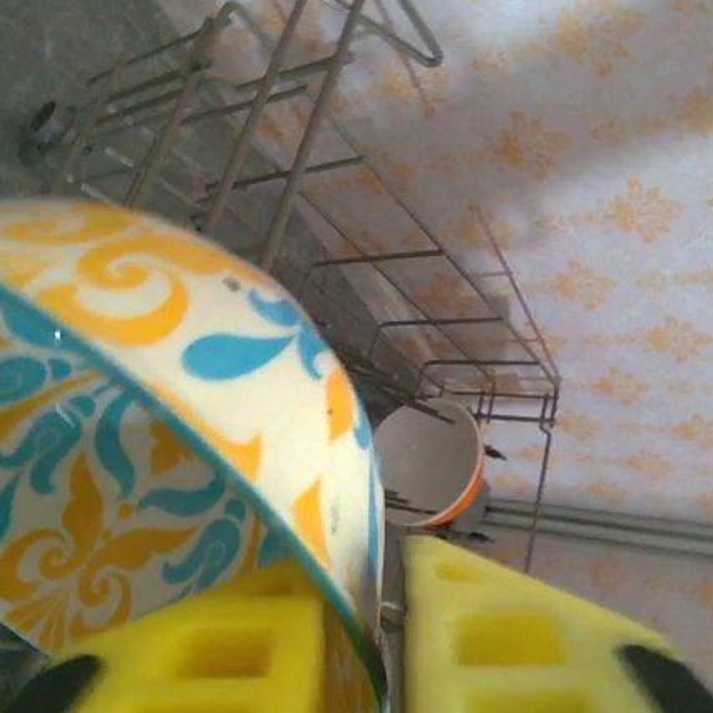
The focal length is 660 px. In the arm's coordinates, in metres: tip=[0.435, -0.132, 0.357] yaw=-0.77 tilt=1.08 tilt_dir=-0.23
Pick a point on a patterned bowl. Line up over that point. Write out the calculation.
Patterned bowl: at (101, 422)
Going straight down, the gripper lands at: (17, 499)
Gap right in the image ≈ 0.014 m
Gap up in the image ≈ 0.016 m
Image right, in the arm's axes = (cos(yaw), sin(yaw)) = (cos(-0.77), sin(-0.77)) = (0.718, -0.696)
Image up, in the arm's axes = (-sin(yaw), cos(yaw)) = (0.696, 0.718)
Move = gap right * image right + gap up * image up = 0.014 * (0.718, -0.696) + 0.016 * (0.696, 0.718) = (0.021, 0.002) m
Goal = tip + move = (0.435, -0.132) + (0.021, 0.002) = (0.456, -0.130) m
Distance to move = sqrt(0.021^2 + 0.002^2) = 0.021 m
Lined up before the move (within 0.02 m)? 0.021 >= 0.02, so no
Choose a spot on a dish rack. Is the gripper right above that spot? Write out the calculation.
Dish rack: at (131, 143)
Going straight down, the gripper lands at: (17, 499)
Gap right in the image ≈ 0.213 m
Gap up in the image ≈ 0.176 m
Image right, in the arm's axes = (cos(yaw), sin(yaw)) = (cos(-0.77), sin(-0.77)) = (0.718, -0.696)
Image up, in the arm's axes = (-sin(yaw), cos(yaw)) = (0.696, 0.718)
Move = gap right * image right + gap up * image up = 0.213 * (0.718, -0.696) + 0.176 * (0.696, 0.718) = (0.275, -0.022) m
Goal = tip + move = (0.435, -0.132) + (0.275, -0.022) = (0.710, -0.154) m
Distance to move = sqrt(0.275^2 + (-0.022)^2) = 0.276 m
Lined up (within 0.02 m)? 0.276 >= 0.02, so no
